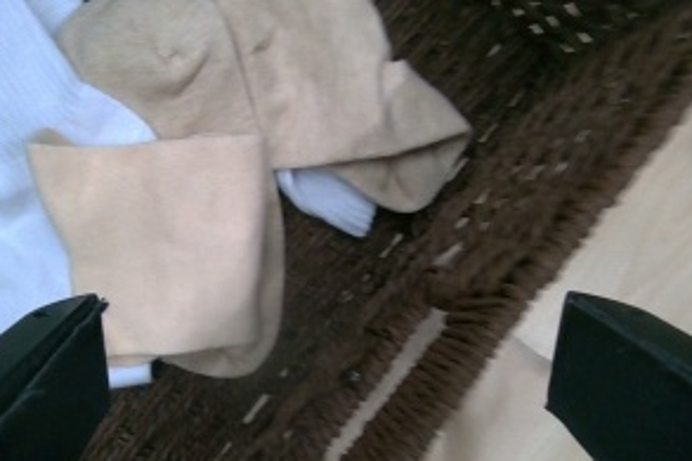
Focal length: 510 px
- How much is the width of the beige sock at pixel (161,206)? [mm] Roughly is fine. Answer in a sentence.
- The beige sock at pixel (161,206) is approximately 87 mm in width.
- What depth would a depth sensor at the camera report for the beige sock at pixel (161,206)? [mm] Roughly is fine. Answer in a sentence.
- The depth of the beige sock at pixel (161,206) is 189 mm.
